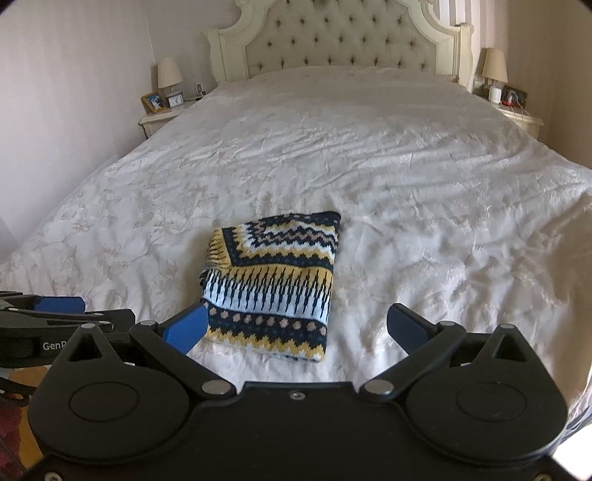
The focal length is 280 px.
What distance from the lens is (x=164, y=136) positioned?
3.004ft

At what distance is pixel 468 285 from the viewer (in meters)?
0.39

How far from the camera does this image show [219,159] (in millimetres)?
742

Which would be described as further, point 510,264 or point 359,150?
point 359,150

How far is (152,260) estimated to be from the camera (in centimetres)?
49.1

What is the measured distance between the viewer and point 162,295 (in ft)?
1.44

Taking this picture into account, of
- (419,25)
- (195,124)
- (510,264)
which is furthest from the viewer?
(419,25)

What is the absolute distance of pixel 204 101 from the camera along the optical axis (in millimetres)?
1153

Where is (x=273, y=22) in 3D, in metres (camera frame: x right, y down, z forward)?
(-0.151, -1.292, 1.225)

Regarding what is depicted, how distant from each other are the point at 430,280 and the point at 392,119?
2.178 feet

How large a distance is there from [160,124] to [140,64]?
55.4 centimetres

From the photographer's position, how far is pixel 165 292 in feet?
1.44

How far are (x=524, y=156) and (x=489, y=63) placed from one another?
1146mm

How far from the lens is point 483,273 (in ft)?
1.31

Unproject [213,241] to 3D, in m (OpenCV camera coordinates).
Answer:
(-0.143, -0.004, 0.444)

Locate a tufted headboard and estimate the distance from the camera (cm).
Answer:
[340,41], 128.4 cm

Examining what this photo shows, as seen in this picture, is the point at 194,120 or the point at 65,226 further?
the point at 194,120

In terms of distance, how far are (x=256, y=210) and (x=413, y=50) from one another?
150.4cm
